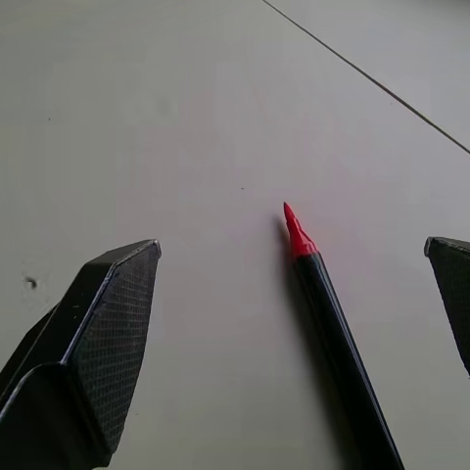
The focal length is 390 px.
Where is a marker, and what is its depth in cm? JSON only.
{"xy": [372, 436], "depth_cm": 10.8}
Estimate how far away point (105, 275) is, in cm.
7.2
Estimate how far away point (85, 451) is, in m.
0.065
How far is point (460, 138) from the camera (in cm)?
17.9
